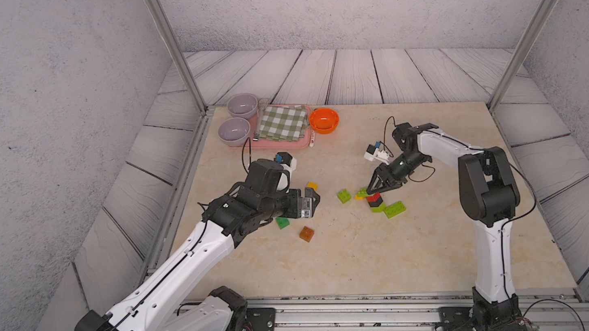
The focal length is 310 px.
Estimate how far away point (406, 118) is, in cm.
119.8
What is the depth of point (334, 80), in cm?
118.0
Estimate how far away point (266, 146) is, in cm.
111.6
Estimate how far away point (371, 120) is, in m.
1.195
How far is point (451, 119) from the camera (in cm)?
119.8
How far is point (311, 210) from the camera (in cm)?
68.4
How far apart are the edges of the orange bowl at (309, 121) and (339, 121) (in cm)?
11.4
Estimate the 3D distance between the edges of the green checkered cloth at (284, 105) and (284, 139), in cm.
14.9
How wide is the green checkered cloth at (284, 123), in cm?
18.0
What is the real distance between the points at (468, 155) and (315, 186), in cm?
52.4
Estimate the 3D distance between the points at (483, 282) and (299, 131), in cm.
73.0
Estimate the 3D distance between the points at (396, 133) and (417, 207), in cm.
25.0
